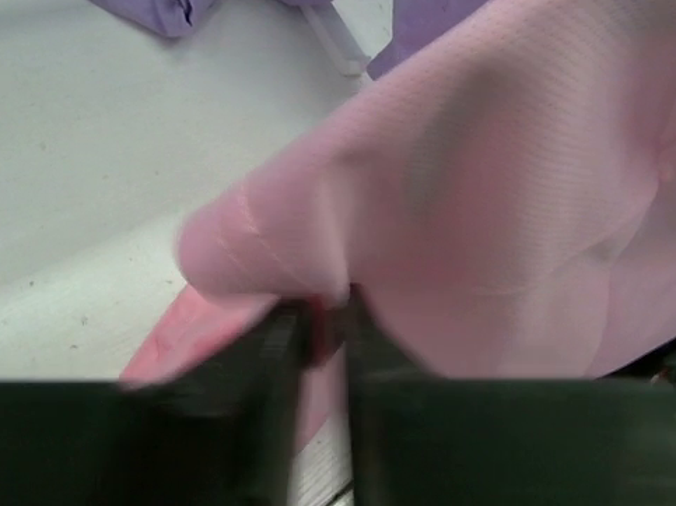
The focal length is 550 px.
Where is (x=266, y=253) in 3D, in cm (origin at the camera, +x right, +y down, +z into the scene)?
(-1.4, 0.0, 11.1)

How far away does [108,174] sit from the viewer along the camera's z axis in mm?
448

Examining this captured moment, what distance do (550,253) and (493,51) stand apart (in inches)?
2.36

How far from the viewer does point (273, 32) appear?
1.931 ft

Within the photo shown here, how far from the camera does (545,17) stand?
3.62 inches

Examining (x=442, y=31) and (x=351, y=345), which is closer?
(x=351, y=345)

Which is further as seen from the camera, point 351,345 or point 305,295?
point 305,295

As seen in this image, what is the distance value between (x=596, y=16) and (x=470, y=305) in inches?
3.00

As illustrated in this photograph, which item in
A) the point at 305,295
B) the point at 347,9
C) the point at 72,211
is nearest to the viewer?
the point at 305,295

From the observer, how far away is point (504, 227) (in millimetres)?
124

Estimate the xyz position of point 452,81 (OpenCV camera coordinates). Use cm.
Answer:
(2.1, -3.1, 9.7)

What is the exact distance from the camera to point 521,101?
0.101m

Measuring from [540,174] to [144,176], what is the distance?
40.4 cm

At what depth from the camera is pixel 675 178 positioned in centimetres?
14.1

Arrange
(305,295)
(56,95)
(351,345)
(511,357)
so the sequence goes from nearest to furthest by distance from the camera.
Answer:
(351,345)
(305,295)
(511,357)
(56,95)

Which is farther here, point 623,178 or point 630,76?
point 623,178

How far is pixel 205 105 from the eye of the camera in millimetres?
514

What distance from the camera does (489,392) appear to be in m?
0.035

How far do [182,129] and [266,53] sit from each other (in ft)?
0.464

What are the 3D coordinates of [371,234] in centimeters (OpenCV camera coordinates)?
(0.8, -0.4, 12.4)

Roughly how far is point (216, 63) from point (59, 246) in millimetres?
243

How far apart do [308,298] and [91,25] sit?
49.4 centimetres

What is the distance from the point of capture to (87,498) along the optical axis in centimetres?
3.1
